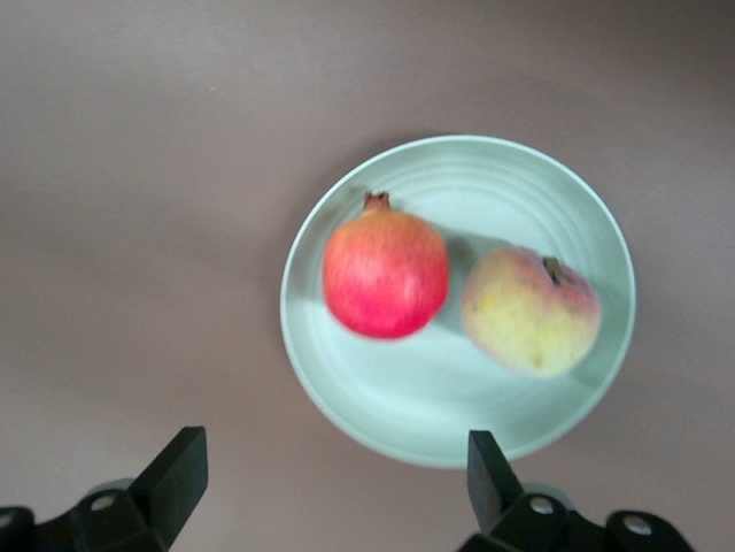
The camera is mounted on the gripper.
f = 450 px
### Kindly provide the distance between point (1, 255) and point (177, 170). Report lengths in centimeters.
Approximately 15.8 centimeters

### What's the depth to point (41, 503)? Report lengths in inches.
Approximately 15.5 inches

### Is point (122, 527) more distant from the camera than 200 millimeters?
No

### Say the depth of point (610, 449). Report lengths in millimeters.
Approximately 330 millimeters

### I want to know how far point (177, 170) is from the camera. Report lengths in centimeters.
Approximately 29.9 centimeters

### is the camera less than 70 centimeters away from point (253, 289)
Yes

